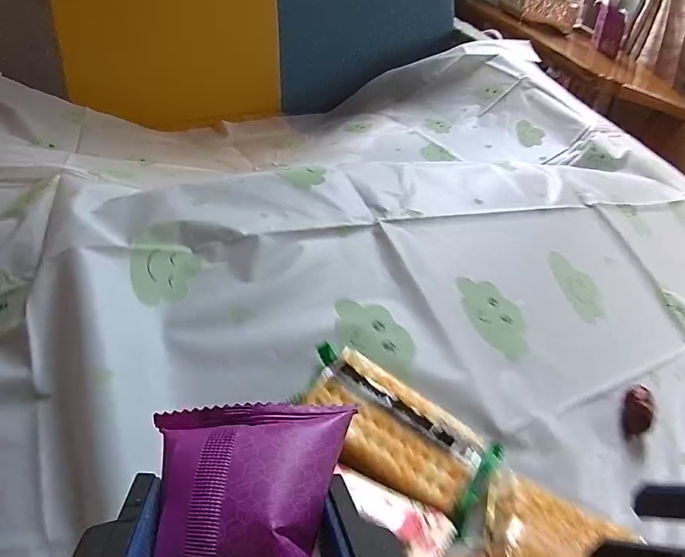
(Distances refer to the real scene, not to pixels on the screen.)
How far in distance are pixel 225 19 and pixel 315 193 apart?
0.552 metres

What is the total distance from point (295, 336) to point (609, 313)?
0.253m

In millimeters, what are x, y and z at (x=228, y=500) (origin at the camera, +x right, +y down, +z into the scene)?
(-22, 46, 87)

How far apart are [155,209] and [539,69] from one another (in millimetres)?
781

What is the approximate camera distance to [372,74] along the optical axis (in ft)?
2.818

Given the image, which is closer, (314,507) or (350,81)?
(314,507)

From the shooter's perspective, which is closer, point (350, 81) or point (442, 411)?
point (442, 411)

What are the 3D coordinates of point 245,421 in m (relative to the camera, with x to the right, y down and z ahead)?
(-0.022, 0.033, 0.104)

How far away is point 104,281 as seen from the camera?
0.241m

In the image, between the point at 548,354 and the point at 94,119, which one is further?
the point at 94,119

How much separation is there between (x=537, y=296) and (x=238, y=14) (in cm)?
67.8

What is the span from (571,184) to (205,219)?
1.223ft

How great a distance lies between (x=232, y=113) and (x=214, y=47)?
0.434 ft

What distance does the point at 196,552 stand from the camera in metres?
0.079

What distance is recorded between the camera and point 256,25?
2.411 feet

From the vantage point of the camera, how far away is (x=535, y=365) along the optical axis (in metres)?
0.280

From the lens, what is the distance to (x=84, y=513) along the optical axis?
165mm

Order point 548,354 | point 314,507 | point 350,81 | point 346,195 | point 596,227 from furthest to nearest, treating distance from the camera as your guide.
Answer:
point 350,81
point 596,227
point 346,195
point 548,354
point 314,507

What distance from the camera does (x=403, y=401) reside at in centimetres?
22.4

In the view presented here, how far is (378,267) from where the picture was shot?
30.9 cm

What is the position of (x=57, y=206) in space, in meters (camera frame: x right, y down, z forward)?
(-0.211, -0.063, 0.307)

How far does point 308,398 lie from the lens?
0.700ft

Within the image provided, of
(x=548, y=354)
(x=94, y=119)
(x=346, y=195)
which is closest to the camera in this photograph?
(x=548, y=354)
